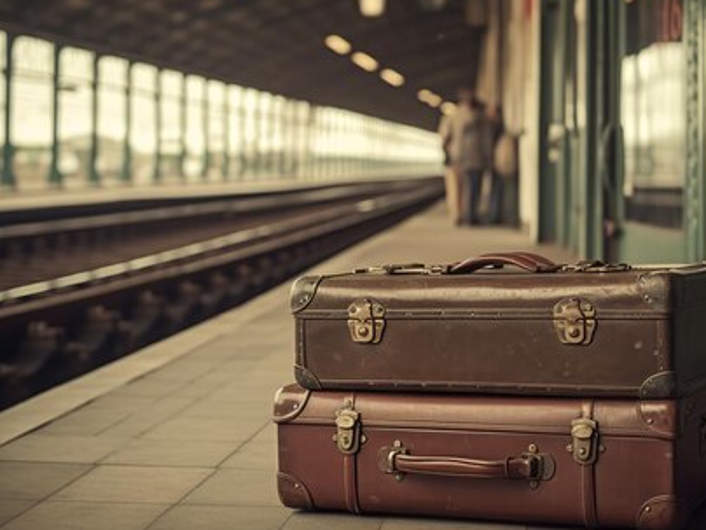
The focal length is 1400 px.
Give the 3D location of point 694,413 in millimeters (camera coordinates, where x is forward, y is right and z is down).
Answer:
(3418, 839, 365)

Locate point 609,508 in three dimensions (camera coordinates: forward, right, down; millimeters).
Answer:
(3298, 606, 575)

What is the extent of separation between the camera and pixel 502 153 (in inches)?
764

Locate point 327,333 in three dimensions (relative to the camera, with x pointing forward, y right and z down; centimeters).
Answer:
(364, -7, 18)

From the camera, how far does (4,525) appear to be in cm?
351

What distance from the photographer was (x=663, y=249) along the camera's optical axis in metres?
7.73

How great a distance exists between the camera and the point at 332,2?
1484 inches

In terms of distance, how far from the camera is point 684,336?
3324mm

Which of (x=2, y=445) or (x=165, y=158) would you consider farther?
(x=165, y=158)

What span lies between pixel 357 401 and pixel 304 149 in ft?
200

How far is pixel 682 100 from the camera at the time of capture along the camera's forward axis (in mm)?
7232

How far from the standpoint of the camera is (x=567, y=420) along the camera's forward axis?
10.9 ft

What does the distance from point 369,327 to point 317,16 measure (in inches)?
1429

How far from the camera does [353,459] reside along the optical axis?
3564 mm

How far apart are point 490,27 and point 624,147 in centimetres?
2370

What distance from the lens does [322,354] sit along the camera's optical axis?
3.65 meters

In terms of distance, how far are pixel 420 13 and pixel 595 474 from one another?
38.9m

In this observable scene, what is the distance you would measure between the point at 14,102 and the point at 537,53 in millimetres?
14981

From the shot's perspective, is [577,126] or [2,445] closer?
[2,445]

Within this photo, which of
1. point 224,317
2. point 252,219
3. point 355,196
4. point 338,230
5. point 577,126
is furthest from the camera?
point 355,196

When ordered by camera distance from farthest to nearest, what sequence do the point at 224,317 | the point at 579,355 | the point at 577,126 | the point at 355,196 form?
the point at 355,196 → the point at 577,126 → the point at 224,317 → the point at 579,355

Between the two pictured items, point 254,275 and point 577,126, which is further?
point 254,275

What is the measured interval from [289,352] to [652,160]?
2565 mm
